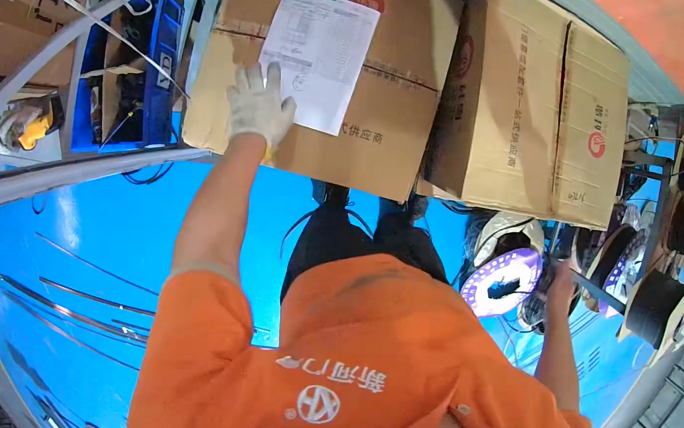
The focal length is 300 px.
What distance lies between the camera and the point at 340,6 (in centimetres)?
52.9

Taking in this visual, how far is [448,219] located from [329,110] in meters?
0.881

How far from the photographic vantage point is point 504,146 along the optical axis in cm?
56.0

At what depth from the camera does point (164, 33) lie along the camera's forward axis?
64.3 cm

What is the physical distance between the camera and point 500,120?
543 millimetres

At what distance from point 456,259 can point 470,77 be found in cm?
97.4

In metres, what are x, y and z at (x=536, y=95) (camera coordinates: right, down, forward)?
(0.445, -0.261, 0.544)

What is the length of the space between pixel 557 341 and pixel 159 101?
106.5 centimetres

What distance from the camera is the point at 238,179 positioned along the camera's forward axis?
1.272 ft

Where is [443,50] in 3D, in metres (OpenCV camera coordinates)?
(0.228, -0.359, 0.572)

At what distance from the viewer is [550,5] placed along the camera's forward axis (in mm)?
453

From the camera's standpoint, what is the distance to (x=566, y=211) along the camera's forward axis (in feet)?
1.978

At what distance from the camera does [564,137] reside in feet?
1.891

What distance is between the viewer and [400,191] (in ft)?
2.176

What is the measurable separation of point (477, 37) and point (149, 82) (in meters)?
0.804

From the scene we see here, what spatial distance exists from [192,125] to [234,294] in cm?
47.4

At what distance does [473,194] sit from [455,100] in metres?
0.226

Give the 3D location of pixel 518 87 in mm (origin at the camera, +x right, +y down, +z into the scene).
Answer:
(385, -269, 533)
